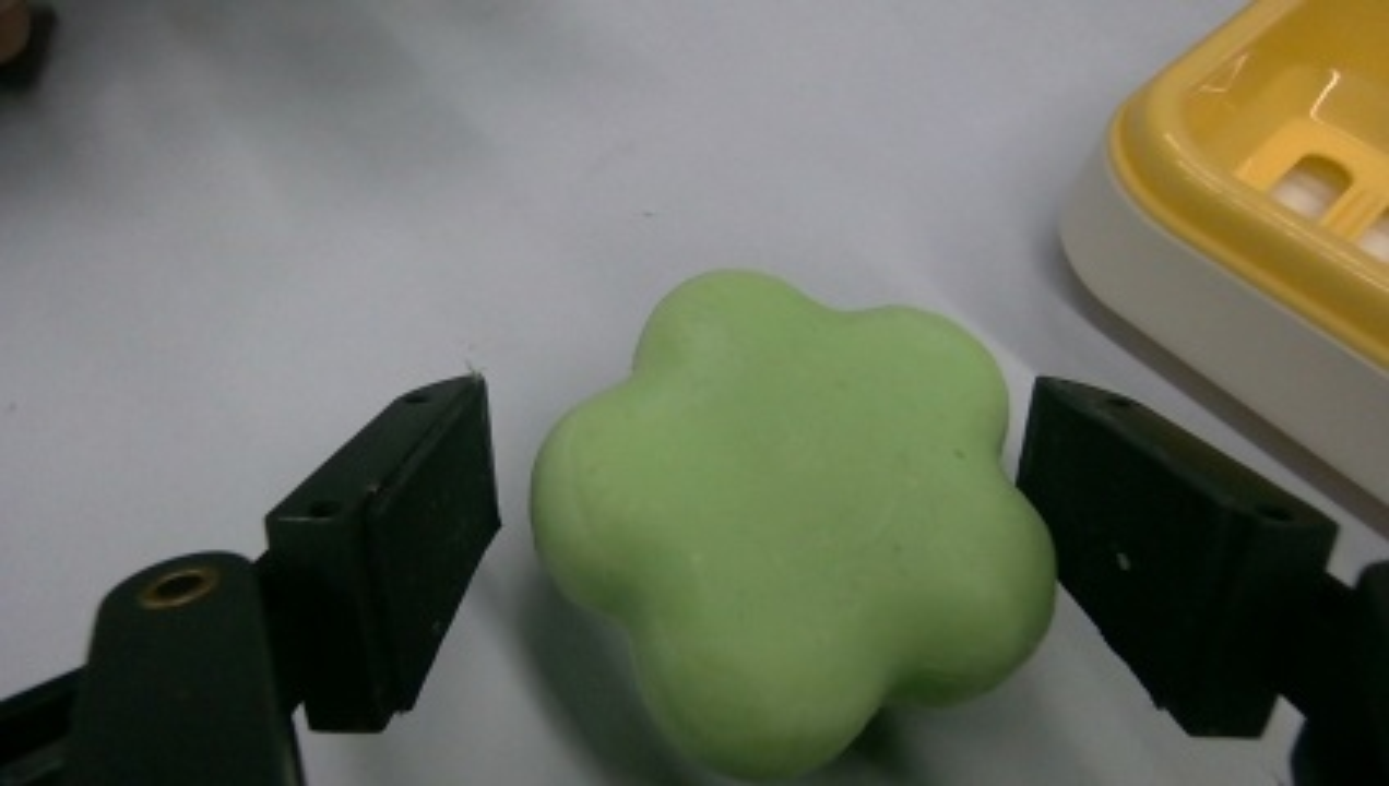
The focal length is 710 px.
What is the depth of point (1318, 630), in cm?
6.3
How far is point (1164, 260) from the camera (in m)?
0.112
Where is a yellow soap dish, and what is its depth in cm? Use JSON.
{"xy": [1226, 211], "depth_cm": 10.3}
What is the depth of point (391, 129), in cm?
15.9
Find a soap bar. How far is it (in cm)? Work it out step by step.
Position in the image: (784, 515)
Edge pixels: (687, 282), (880, 705)
Size in pixels = √((880 - 687)² + (705 - 282)²) = 465 px
Physical size ≈ 5.6 cm
Depth = focal length · physical size / size in pixels = 710 · 5.6 / 465 = 8.6 cm
